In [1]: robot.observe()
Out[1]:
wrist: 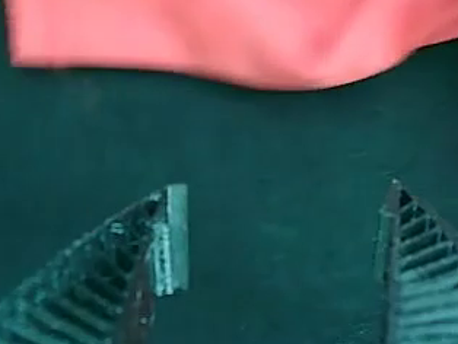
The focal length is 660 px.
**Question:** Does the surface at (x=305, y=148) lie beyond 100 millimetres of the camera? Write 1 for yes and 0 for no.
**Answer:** 1

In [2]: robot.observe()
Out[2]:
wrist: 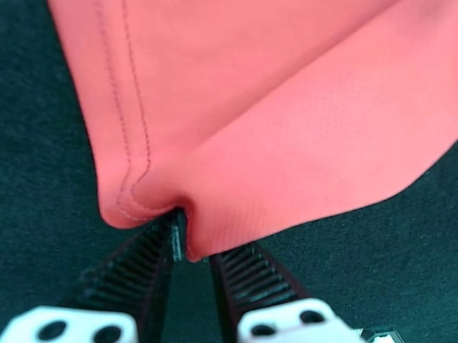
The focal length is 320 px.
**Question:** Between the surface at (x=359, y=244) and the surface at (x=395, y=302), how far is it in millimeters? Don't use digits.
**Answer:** Sixty-two millimetres

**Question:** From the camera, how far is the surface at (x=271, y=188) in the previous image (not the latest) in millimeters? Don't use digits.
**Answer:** Two hundred thirty-five millimetres

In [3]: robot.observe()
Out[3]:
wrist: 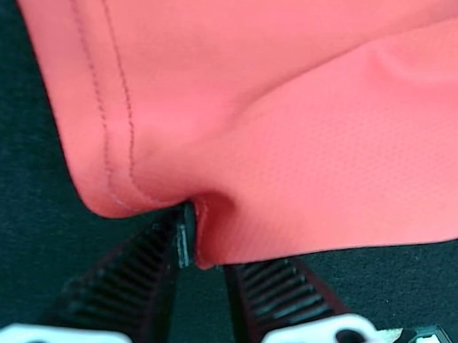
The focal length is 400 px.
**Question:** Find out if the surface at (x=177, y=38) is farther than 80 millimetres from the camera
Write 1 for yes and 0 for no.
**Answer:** 1

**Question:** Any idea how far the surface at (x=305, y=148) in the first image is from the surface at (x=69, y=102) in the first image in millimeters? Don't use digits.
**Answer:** Eighty-two millimetres

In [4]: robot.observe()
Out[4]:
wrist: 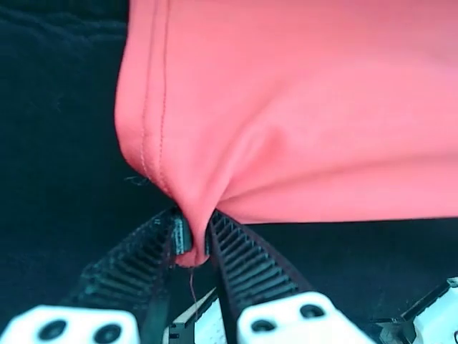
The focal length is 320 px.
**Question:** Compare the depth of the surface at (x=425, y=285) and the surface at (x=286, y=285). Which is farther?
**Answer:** The surface at (x=425, y=285)

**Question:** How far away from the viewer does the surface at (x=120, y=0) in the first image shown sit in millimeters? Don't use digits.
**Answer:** Two hundred seven millimetres

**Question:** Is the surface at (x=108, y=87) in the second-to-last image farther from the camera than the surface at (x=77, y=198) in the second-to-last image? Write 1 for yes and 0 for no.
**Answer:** 0

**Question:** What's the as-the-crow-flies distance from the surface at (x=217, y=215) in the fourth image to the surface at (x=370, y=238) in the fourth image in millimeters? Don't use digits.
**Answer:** One hundred seventy-three millimetres

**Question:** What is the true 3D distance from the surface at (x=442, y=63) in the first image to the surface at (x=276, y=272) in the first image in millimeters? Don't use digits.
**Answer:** Ninety-six millimetres

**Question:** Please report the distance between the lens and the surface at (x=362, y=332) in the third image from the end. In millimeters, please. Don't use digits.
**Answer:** Two hundred eighteen millimetres

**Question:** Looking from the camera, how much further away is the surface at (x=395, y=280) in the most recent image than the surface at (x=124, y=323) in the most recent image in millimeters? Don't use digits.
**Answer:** One hundred ninety-five millimetres

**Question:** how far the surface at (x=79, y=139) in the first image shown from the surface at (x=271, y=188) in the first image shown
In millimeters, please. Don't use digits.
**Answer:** Sixty-nine millimetres

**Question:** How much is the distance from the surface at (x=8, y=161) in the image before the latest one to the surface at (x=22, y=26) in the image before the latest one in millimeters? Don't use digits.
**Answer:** Forty-five millimetres

